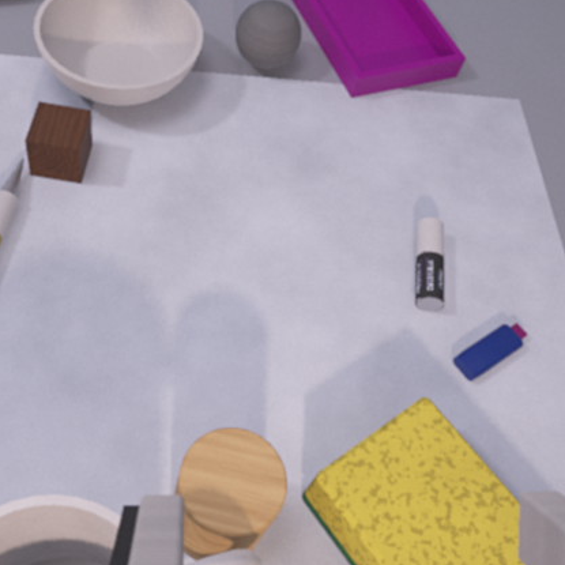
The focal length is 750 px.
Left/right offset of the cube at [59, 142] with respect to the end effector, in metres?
0.099 metres to the left
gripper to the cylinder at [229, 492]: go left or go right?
left
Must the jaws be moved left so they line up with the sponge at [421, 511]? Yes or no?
no
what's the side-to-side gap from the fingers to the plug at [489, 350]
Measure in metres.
0.112 metres to the right
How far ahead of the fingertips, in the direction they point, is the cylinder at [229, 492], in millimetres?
112 millimetres
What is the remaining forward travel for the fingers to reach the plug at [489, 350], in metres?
0.208 metres
